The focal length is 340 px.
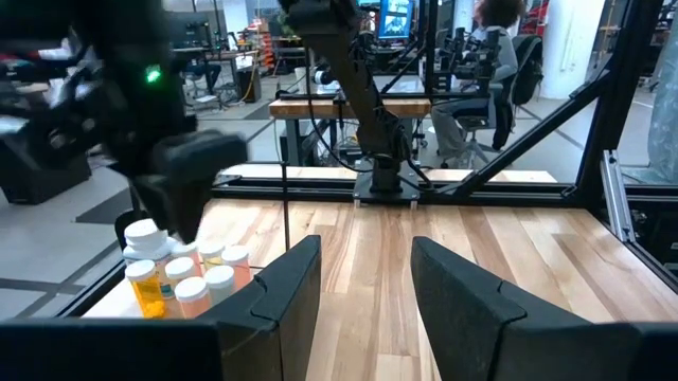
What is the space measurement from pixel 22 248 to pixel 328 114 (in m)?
2.116

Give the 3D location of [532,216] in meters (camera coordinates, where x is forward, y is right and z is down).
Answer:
(0.605, 0.339, 0.042)

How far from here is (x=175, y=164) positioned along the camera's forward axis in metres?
0.226

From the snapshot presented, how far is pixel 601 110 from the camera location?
0.545 metres

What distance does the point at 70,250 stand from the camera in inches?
81.55

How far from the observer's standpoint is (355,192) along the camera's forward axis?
2.220 ft

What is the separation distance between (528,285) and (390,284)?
0.596ft

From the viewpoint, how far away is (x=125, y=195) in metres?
2.769

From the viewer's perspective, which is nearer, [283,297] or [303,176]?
[283,297]

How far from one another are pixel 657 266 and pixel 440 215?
1.006 ft

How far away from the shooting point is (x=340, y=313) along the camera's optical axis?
422 mm

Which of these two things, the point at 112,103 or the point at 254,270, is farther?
the point at 254,270

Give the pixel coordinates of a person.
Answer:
(504, 59)

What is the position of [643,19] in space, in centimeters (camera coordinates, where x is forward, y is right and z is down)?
(48.1, 42.8, -24.6)

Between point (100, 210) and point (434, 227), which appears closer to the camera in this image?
point (434, 227)

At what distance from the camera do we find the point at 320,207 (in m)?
0.673

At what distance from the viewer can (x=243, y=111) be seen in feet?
15.639

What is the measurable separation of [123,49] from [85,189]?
133.44 inches
